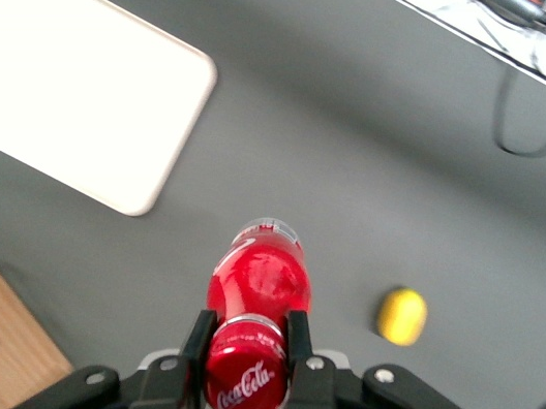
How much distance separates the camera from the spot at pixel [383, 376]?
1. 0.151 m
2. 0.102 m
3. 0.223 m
2.
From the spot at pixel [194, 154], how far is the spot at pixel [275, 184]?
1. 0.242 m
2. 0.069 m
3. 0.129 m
3.
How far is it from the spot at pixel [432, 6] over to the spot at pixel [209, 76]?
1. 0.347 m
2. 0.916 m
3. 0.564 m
1.
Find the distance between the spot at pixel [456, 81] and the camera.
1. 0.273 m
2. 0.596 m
2.
